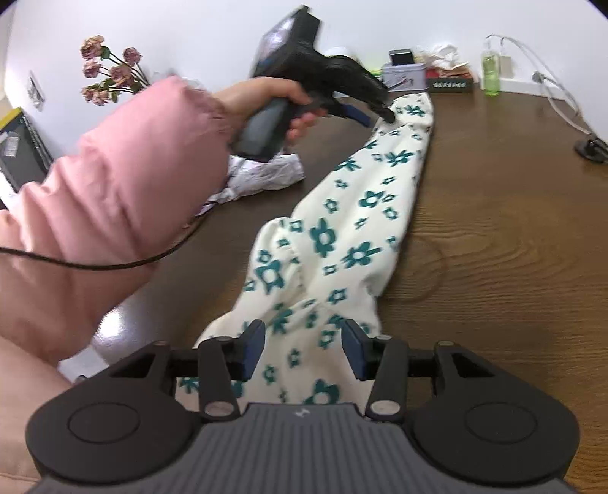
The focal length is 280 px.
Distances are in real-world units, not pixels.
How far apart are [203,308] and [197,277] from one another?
0.054 meters

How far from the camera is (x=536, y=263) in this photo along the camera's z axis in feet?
0.624

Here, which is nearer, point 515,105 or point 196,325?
point 196,325

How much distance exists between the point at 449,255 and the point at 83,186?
1.011 feet

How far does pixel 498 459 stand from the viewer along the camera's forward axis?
0.033 meters

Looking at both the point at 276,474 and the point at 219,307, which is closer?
the point at 276,474

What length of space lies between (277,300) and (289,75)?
213mm

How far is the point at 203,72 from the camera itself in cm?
79.1

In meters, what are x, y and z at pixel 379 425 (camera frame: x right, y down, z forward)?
(0.016, 0.036, 0.051)

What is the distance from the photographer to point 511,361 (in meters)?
0.153

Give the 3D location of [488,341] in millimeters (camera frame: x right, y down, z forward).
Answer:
(136, 64, 170)

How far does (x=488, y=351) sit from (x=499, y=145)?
307 mm

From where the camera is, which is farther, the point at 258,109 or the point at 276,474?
the point at 258,109

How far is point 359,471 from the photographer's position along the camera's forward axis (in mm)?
39

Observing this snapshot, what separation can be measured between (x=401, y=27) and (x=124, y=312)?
0.798m

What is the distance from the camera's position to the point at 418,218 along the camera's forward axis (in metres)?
0.275

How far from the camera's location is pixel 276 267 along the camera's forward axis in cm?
24.2

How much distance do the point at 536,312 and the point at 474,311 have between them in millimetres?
57

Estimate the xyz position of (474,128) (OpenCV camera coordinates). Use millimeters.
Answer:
(271, -202, 361)

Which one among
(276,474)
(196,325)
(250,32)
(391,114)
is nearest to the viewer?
(276,474)

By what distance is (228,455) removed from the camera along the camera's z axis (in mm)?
41

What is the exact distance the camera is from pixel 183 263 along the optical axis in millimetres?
361

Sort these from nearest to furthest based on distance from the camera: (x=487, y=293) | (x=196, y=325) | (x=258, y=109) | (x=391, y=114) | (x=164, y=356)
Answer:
(x=164, y=356)
(x=487, y=293)
(x=258, y=109)
(x=196, y=325)
(x=391, y=114)
